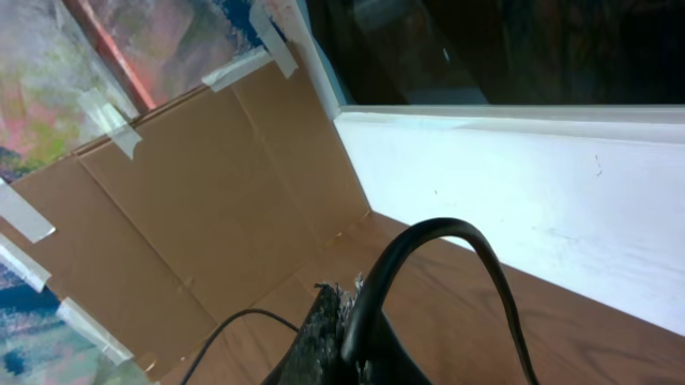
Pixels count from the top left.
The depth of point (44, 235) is 0.765 m.
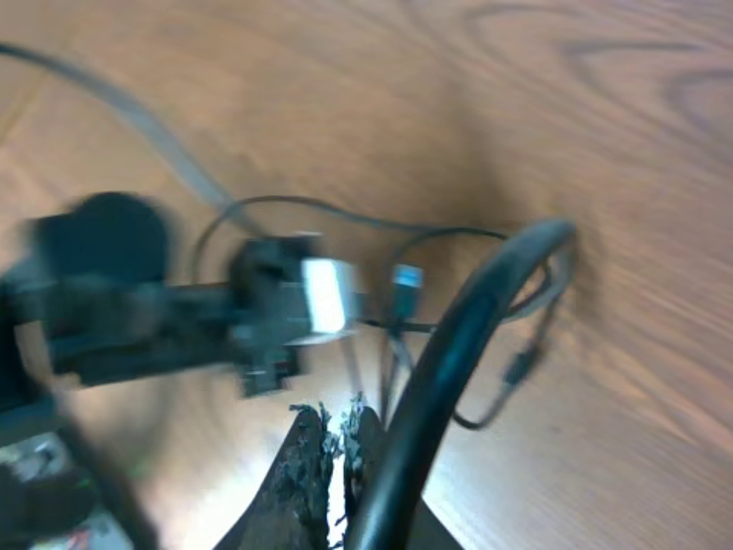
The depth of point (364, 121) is 0.530 m.
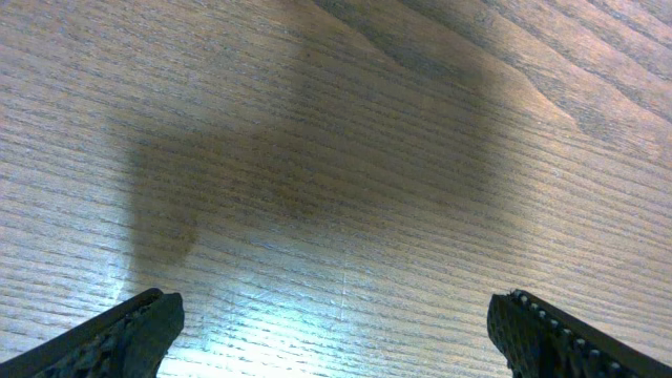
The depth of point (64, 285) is 0.109 m.
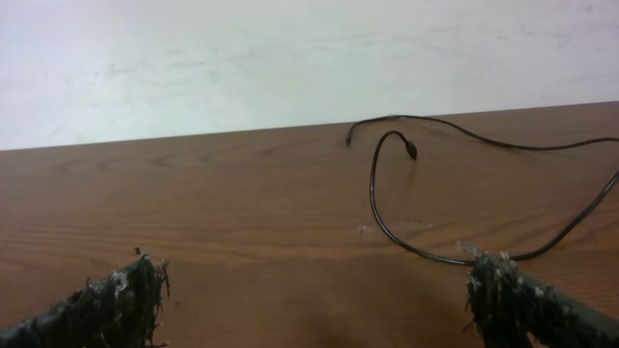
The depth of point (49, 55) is 0.583 m.
